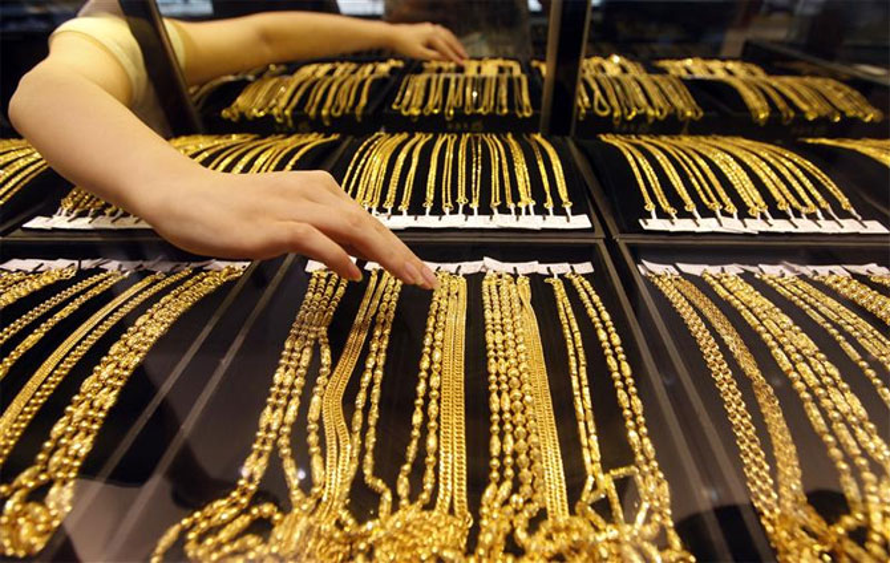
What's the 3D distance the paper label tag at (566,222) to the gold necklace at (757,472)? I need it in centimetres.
Straight line: 19.5 centimetres.
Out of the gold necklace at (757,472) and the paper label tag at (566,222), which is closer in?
The gold necklace is the nearer one.
